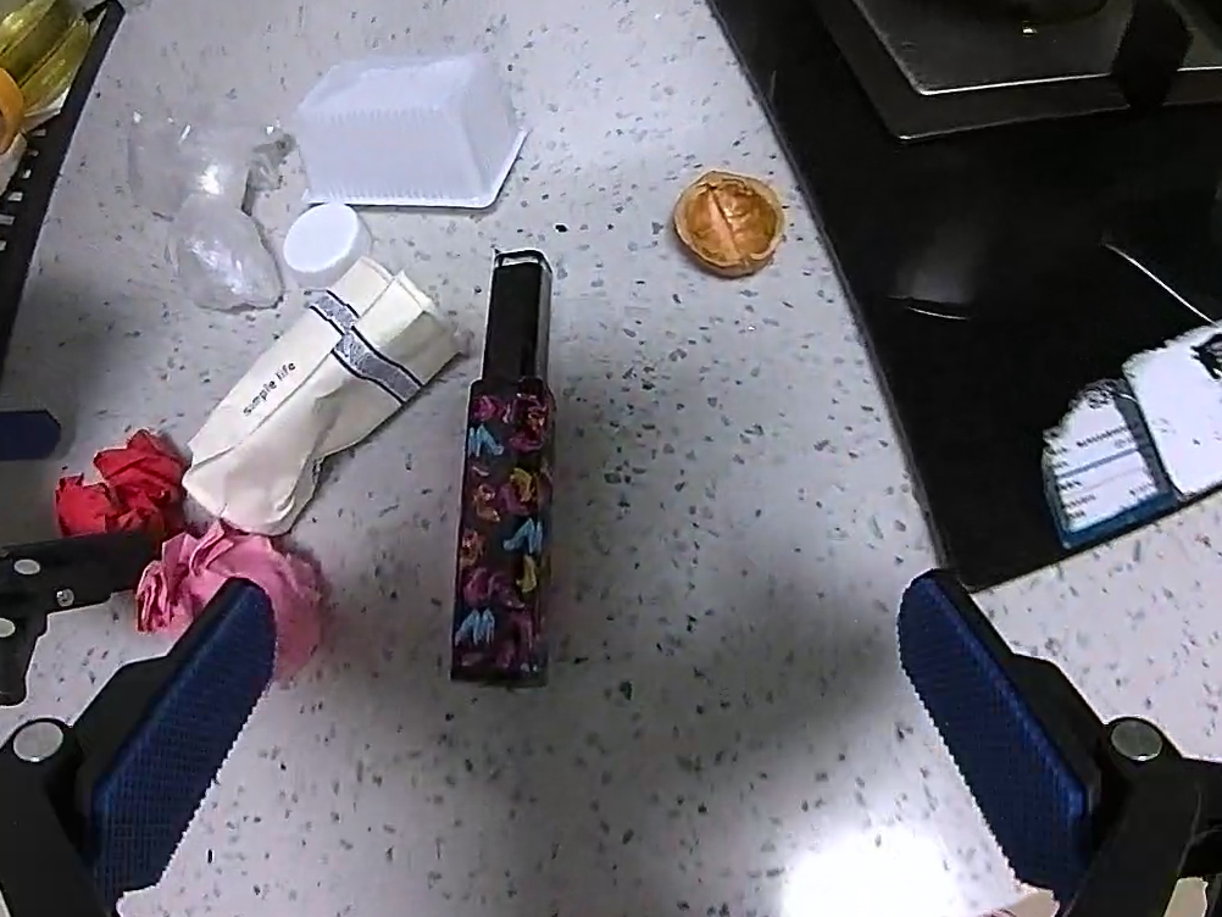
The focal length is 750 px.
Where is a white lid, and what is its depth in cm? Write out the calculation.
Pixel: (327, 240)
Edges: (289, 274), (357, 214)
Size in pixels = sqrt((357 - 289)**2 + (274 - 214)**2) = 91 px
Real size ~ 3.3 cm
Depth = focal length * real size / size in pixels = 750 * 3.3 / 91 = 27.2 cm
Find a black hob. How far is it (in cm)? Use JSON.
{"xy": [1005, 142], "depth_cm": 23.4}
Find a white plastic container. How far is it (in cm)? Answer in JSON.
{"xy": [388, 131], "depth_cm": 24.0}
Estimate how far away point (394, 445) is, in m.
0.23
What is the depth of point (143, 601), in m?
0.17
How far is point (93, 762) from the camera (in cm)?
6.2
